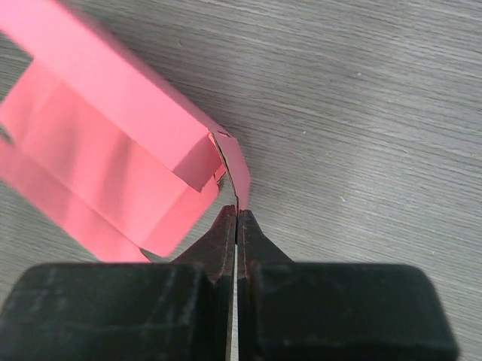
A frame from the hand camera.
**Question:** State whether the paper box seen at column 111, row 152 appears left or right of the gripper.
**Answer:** left

